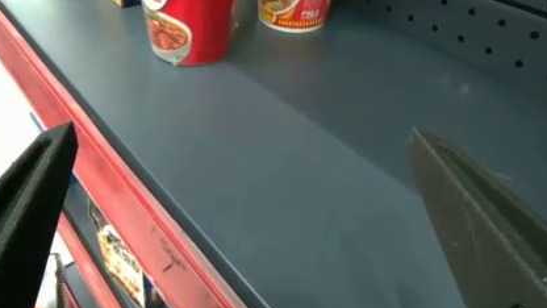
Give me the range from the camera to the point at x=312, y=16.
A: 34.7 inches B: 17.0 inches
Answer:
B: 17.0 inches
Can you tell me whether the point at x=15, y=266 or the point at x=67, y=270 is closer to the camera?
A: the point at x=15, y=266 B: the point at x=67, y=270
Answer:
A: the point at x=15, y=266
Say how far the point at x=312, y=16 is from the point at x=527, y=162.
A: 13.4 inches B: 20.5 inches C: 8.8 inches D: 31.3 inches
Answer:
C: 8.8 inches
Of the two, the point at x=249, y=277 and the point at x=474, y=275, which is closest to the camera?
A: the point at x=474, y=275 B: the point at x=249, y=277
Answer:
A: the point at x=474, y=275
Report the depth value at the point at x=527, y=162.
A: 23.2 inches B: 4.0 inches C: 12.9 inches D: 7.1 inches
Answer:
C: 12.9 inches
